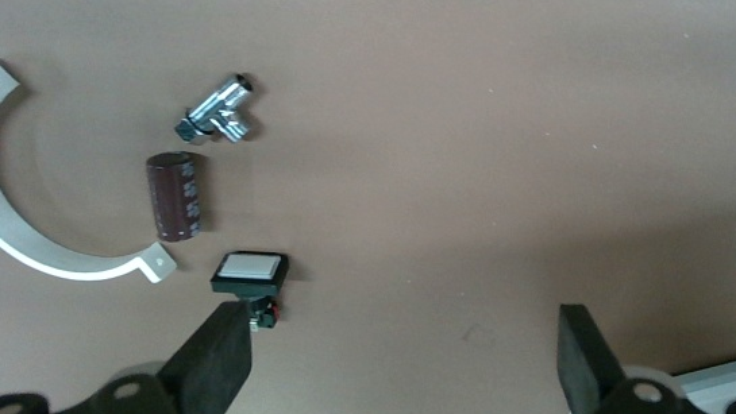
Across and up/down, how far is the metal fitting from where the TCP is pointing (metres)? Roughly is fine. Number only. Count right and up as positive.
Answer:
(-0.14, 0.06)
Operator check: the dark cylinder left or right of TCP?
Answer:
left
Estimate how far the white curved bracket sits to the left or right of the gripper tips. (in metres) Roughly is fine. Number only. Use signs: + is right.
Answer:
-0.31
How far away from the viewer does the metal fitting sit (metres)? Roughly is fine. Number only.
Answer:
0.36
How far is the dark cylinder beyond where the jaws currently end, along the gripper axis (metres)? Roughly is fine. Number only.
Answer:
0.21
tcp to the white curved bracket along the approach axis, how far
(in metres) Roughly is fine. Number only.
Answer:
0.23
